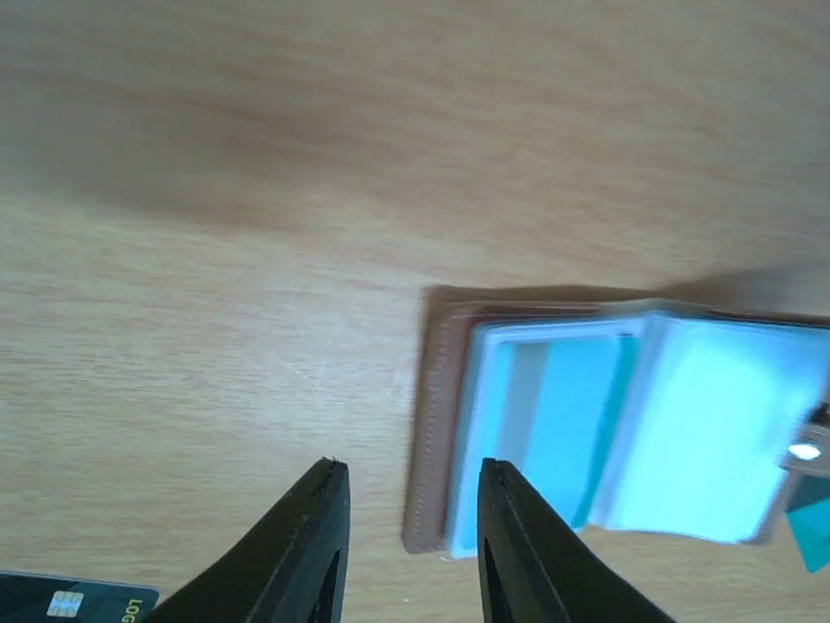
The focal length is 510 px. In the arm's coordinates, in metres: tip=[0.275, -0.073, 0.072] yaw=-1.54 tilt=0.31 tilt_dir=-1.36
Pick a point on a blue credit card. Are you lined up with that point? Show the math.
Blue credit card: pixel (30, 597)
Where the gripper would land: (350, 335)
Gap right in the picture ≈ -0.107 m
Gap up in the picture ≈ -0.080 m
Picture right, in the arm's axes = (cos(yaw), sin(yaw)) = (cos(-1.54), sin(-1.54)) = (0.031, -1.000)
Picture up, in the arm's axes = (-sin(yaw), cos(yaw)) = (1.000, 0.031)
Move = gap right × picture right + gap up × picture up = -0.107 × (0.031, -1.000) + (-0.080) × (1.000, 0.031) = (-0.083, 0.105) m
Target = tip + move = (0.275, -0.073) + (-0.083, 0.105) = (0.192, 0.032) m
Length of the move = √((-0.083)² + 0.105²) = 0.134 m
Lined up (within 0.02 m)? 0.134 ≥ 0.02, so no
